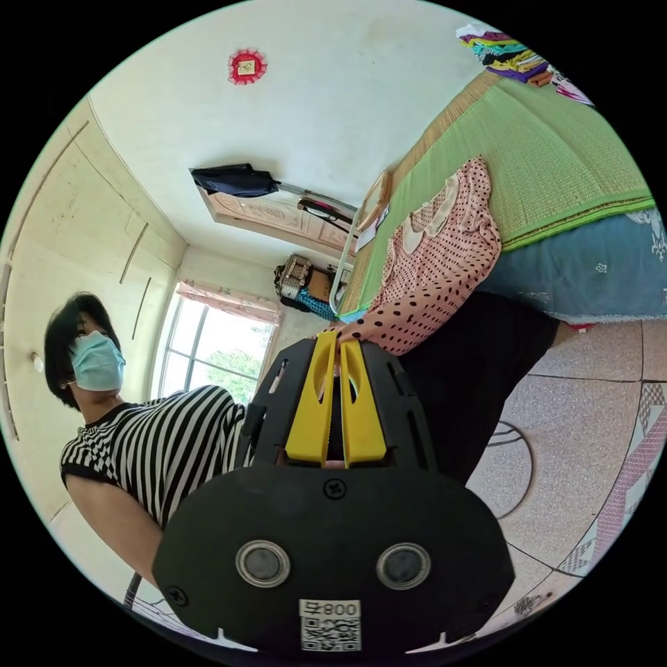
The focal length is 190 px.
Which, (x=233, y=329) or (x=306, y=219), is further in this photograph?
(x=233, y=329)

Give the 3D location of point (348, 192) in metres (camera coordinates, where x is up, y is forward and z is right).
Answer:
(1.153, 1.295, 0.093)

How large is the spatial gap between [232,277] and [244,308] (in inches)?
23.19

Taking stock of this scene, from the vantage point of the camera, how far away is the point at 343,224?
1530 millimetres

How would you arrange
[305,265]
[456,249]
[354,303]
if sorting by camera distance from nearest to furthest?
[456,249]
[354,303]
[305,265]

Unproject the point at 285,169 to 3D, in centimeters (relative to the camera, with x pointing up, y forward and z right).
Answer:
(131.0, 114.3, -40.0)

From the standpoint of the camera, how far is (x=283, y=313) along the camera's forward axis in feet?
10.097

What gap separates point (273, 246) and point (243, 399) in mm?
2558

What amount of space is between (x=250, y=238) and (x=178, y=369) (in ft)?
8.531

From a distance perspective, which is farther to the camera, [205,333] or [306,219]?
[205,333]

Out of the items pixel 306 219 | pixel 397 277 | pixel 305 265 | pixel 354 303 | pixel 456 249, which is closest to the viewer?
pixel 456 249

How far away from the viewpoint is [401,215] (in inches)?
29.86

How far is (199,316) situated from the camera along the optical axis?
2904 mm

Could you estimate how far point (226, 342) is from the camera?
300.2 cm

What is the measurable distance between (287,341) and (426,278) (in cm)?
290.4

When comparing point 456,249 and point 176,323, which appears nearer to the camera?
point 456,249

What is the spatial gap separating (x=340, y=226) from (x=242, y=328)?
2.342 meters

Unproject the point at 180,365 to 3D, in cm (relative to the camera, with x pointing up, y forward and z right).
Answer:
(-47.8, 282.8, -280.9)

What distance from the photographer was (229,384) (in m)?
3.027

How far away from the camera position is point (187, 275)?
268.0 cm

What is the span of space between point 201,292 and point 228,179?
213.6 centimetres

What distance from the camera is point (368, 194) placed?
47.32 inches

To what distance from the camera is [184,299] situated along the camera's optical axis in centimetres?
282.3
